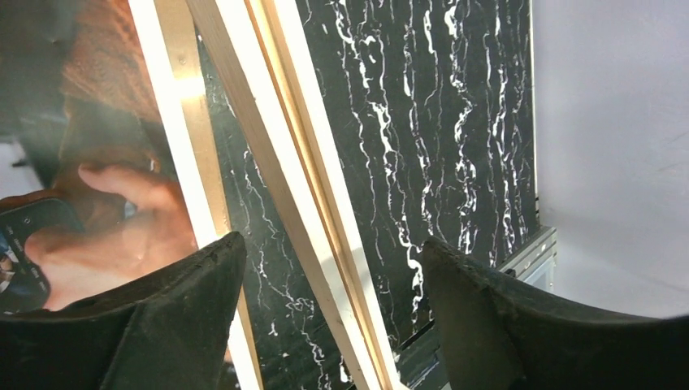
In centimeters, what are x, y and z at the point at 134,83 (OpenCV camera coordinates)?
(-14.9, -8.4, 25.4)

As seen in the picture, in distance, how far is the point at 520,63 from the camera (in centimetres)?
61.0

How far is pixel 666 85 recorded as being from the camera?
0.554 m

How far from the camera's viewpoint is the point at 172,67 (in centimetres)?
26.8

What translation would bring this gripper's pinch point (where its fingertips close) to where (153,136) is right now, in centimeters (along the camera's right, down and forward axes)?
(-13.8, -6.5, 11.6)

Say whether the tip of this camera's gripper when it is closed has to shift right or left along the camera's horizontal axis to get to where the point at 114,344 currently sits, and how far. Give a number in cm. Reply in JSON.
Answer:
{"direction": "left", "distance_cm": 3.8}

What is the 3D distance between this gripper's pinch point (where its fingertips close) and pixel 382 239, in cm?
29.8

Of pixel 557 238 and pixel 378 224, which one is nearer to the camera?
pixel 378 224

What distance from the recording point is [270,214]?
0.340 m

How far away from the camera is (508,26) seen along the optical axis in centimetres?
57.1

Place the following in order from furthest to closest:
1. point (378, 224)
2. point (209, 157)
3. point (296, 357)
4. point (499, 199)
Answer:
point (499, 199) > point (378, 224) > point (296, 357) > point (209, 157)

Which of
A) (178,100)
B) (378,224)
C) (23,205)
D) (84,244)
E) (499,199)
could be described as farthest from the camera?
(499,199)

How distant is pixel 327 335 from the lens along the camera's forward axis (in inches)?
15.77

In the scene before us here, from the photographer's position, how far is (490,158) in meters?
0.580

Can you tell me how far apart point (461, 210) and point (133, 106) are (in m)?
0.455

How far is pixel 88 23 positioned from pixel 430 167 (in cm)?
39.4

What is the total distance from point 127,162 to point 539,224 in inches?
29.91

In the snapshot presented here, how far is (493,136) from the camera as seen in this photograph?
1.903ft

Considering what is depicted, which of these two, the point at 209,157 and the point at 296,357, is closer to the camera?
the point at 209,157

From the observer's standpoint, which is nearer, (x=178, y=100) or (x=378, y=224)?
(x=178, y=100)

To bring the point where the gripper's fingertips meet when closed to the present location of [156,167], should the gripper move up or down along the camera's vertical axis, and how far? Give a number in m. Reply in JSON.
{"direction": "up", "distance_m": 0.041}

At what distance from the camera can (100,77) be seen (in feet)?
0.790

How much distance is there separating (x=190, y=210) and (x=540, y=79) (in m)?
0.706

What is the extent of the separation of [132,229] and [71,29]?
14.1 cm

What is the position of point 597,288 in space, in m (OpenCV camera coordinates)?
(0.554, 0.193, 0.741)

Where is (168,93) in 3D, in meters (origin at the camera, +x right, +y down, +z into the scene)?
(-0.131, -0.081, 0.269)

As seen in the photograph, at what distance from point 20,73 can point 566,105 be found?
791 mm
